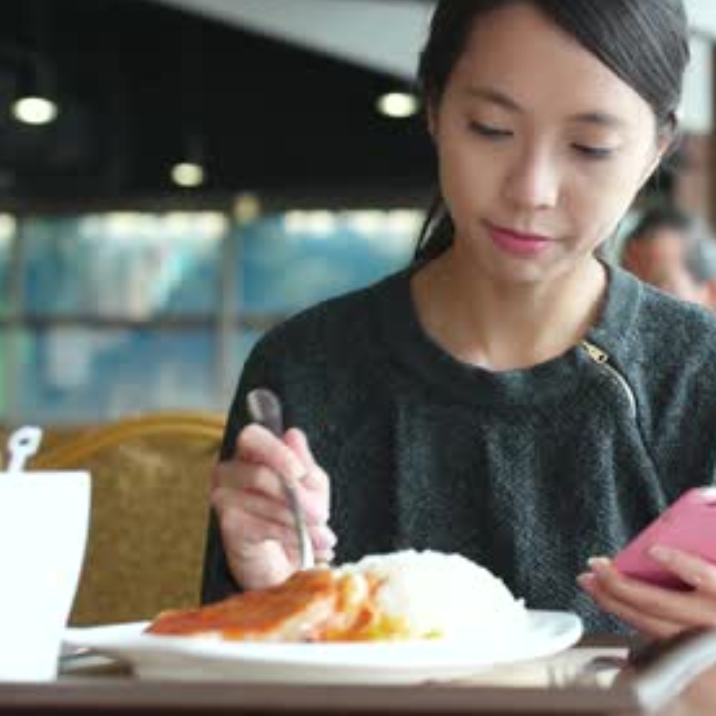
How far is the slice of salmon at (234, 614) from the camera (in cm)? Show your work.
Edge pixels: (147, 633), (339, 574)
Physical size across the line of sight ≈ 10.6 cm
Size in the image = √((339 - 147)² + (633 - 574)²) = 201 px
Focal length ≈ 1580 px
Distance = focal length × physical size / size in the image = 1580 × 10.6 / 201 = 83.3 cm
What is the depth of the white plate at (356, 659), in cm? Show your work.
Edge pixels: (68, 646), (582, 630)
Physical size across the line of sight ≈ 25.2 cm
Size in the image = √((582 - 68)² + (646 - 630)²) = 514 px
Distance = focal length × physical size / size in the image = 1580 × 25.2 / 514 = 77.5 cm
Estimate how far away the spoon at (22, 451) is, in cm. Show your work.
Edge pixels: (32, 425), (9, 472)
Physical size across the line of sight ≈ 2.8 cm
Size in the image = √((32 - 9)² + (472 - 425)²) = 52 px
Distance = focal length × physical size / size in the image = 1580 × 2.8 / 52 = 85.1 cm
